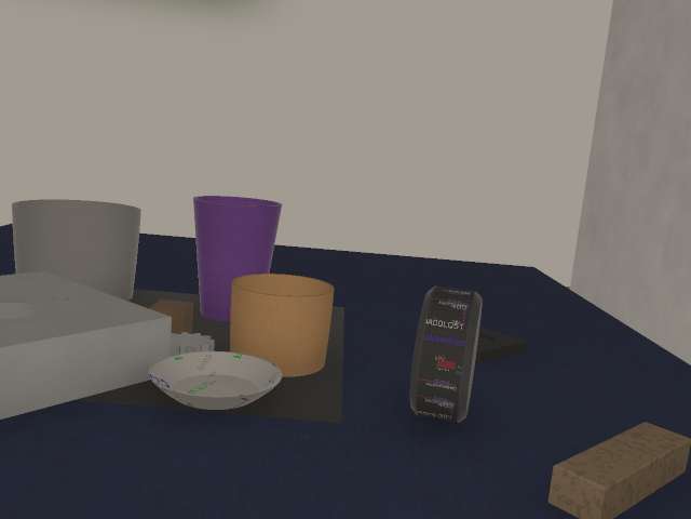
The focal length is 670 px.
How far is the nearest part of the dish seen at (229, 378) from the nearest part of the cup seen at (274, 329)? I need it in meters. 0.004 m
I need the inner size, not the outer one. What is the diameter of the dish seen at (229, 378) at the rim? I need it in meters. 0.083 m
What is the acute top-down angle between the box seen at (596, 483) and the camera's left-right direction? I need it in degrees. 42°
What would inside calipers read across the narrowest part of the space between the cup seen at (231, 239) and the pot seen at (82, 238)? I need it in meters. 0.060 m
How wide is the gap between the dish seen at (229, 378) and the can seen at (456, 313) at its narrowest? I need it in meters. 0.085 m
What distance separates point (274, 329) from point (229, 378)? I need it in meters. 0.047 m
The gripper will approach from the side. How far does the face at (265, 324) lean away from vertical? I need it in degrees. 2°
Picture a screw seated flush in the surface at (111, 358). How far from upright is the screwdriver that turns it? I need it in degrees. 90°
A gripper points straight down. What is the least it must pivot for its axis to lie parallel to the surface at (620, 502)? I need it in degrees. 0°
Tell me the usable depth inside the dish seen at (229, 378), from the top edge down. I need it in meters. 0.012 m
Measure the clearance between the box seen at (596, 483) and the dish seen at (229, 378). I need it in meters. 0.176 m
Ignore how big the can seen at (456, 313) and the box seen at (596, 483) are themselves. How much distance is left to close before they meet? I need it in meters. 0.071 m
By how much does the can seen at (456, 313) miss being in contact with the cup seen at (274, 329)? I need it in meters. 0.077 m
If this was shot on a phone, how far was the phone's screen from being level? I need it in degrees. 80°
